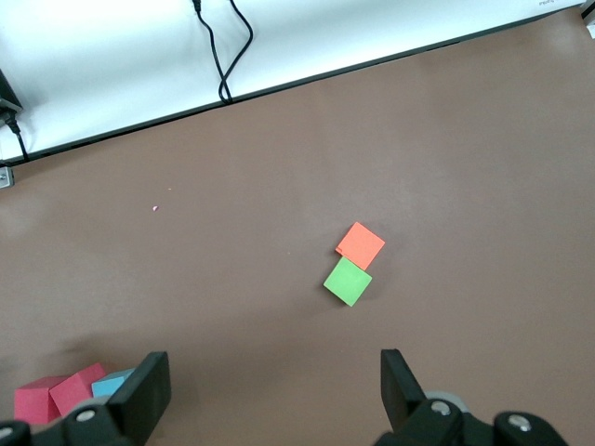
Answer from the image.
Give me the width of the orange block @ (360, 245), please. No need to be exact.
Best guess: 6 centimeters.

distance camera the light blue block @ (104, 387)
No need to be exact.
About 59 centimeters from the camera.

